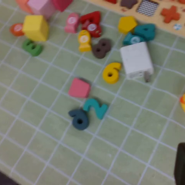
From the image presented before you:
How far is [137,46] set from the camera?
0.404 m

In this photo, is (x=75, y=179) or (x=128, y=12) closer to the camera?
(x=75, y=179)

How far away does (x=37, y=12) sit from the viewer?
47.1cm

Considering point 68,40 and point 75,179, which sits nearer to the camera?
point 75,179

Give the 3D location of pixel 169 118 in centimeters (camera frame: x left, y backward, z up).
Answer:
(-12.6, -38.1, -4.2)

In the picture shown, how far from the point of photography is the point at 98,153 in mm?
385

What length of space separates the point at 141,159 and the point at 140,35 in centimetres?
22.4

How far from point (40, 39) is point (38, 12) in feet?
0.173

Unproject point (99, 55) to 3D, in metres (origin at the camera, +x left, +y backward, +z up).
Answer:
(-0.013, -0.432, 0.068)

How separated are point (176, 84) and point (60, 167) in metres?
0.241

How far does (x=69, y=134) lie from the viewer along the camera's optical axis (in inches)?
15.97

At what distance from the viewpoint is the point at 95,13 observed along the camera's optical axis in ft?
1.529

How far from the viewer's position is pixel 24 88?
0.453 m

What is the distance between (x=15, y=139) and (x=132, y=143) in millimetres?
208

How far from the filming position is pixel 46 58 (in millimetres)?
465

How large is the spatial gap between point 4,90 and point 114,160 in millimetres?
249

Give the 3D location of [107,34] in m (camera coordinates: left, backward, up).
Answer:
(-0.030, -0.455, 0.113)

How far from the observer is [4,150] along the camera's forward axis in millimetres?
420

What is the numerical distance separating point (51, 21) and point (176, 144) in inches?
13.43

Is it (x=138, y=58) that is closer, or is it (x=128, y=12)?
(x=138, y=58)

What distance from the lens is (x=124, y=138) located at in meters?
0.384
